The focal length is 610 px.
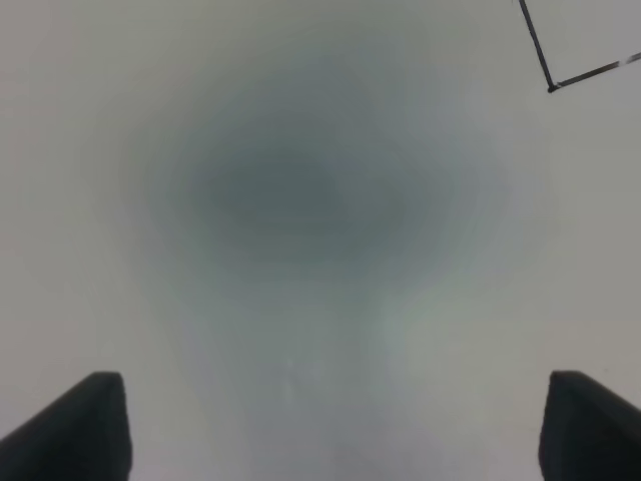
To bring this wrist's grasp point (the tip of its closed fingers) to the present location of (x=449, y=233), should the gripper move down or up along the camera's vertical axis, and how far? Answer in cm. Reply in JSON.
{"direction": "up", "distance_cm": 3.5}

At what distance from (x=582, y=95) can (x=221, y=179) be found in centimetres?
18.4

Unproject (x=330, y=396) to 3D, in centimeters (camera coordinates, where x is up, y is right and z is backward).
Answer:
(-7.8, 0.2, -31.2)

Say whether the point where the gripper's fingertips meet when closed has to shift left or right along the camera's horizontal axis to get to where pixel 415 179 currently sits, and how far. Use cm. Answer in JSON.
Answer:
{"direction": "right", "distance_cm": 4.2}

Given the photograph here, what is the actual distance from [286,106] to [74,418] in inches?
9.18

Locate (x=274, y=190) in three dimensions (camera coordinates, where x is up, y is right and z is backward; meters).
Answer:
(0.027, -0.026, -0.311)

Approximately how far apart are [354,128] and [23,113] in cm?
17.0

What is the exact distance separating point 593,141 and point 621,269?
0.064 meters

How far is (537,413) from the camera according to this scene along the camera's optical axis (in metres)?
0.307

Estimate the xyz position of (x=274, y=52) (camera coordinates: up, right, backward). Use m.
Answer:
(0.097, -0.026, -0.308)

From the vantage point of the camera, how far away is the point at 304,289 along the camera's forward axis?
312mm

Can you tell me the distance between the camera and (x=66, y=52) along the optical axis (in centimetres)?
31.3

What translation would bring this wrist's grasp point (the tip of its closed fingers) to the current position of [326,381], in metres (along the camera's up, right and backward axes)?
(-0.040, -0.003, -0.188)

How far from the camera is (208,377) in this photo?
31.5cm

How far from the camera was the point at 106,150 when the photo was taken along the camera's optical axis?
0.314m

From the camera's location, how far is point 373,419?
31.1 cm

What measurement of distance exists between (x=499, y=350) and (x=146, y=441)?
187mm

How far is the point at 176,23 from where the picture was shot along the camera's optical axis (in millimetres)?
310

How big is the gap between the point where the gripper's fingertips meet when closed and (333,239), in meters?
0.189

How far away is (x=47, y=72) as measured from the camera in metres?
0.314

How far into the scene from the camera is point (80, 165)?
1.034ft

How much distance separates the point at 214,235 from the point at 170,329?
0.053 meters
